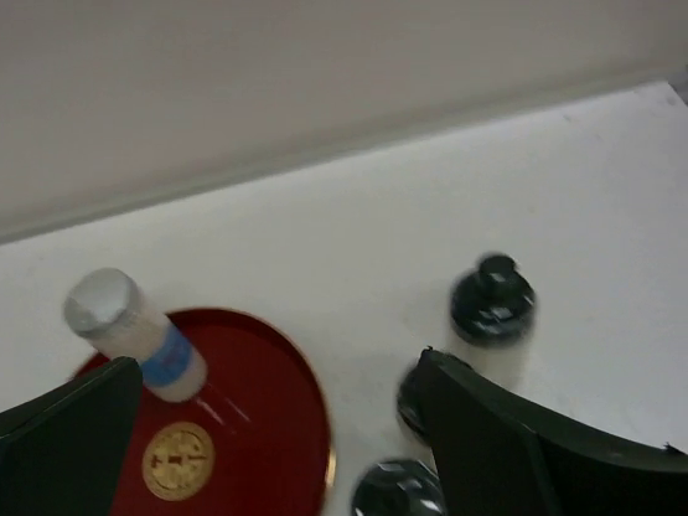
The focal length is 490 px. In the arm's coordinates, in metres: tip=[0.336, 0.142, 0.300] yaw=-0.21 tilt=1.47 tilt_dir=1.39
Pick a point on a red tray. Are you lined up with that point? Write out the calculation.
Red tray: pixel (229, 470)
Spot straight below the gripper: (365, 490)
Gap right in the image ≈ -0.131 m
Gap up in the image ≈ 0.050 m
Image right, in the arm's axes = (cos(yaw), sin(yaw)) = (cos(-0.21), sin(-0.21)) = (0.978, -0.208)
Image up, in the arm's axes = (-sin(yaw), cos(yaw)) = (0.208, 0.978)
Move = gap right · image right + gap up · image up = -0.131 · (0.978, -0.208) + 0.050 · (0.208, 0.978) = (-0.118, 0.076) m
Goal = tip + move = (0.336, 0.142) + (-0.118, 0.076) = (0.218, 0.218) m
Distance to move = √((-0.118)² + 0.076²) = 0.140 m
Lined up (within 0.02 m)? 0.140 ≥ 0.02, so no
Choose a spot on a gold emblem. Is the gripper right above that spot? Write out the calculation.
Gold emblem: pixel (180, 455)
Spot straight below the gripper: (365, 490)
Gap right in the image ≈ -0.180 m
Gap up in the image ≈ 0.067 m
Image right, in the arm's axes = (cos(yaw), sin(yaw)) = (cos(-0.21), sin(-0.21)) = (0.978, -0.208)
Image up, in the arm's axes = (-sin(yaw), cos(yaw)) = (0.208, 0.978)
Move = gap right · image right + gap up · image up = -0.180 · (0.978, -0.208) + 0.067 · (0.208, 0.978) = (-0.162, 0.103) m
Goal = tip + move = (0.336, 0.142) + (-0.162, 0.103) = (0.174, 0.245) m
Distance to move = √((-0.162)² + 0.103²) = 0.192 m
Lined up (within 0.02 m)? 0.192 ≥ 0.02, so no
